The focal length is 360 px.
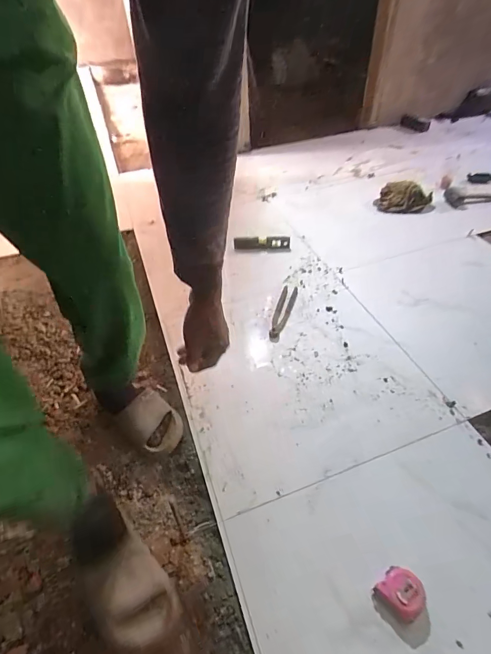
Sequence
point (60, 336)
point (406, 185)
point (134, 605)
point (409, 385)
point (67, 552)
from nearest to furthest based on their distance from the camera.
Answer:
point (134, 605) < point (67, 552) < point (409, 385) < point (60, 336) < point (406, 185)

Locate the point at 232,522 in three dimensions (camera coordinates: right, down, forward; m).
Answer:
(-0.027, 0.387, 0.711)

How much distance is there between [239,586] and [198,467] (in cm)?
23.1

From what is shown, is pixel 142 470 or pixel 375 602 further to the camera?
pixel 142 470

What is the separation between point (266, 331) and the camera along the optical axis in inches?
41.83

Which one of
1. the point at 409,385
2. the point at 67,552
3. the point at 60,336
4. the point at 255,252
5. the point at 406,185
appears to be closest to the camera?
the point at 67,552

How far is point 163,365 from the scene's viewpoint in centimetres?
100.5

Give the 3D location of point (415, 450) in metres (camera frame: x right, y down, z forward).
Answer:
(0.392, 0.284, 0.824)

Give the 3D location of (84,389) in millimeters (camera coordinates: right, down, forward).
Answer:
(-435, 169, 965)

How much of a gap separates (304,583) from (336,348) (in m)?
0.557

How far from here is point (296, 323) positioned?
108.5 cm

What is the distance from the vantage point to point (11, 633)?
62.6 cm

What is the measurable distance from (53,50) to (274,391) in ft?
2.514

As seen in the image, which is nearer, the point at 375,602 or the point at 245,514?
the point at 375,602

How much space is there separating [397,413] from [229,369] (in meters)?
0.443

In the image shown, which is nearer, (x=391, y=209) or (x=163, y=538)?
(x=163, y=538)

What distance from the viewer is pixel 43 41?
0.407 metres

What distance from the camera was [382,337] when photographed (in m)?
1.029

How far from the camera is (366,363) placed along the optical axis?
0.967 m

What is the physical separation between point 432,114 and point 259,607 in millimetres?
2797

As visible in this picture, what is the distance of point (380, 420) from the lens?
860 mm

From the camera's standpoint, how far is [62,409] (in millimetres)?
954

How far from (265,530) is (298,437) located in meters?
0.205
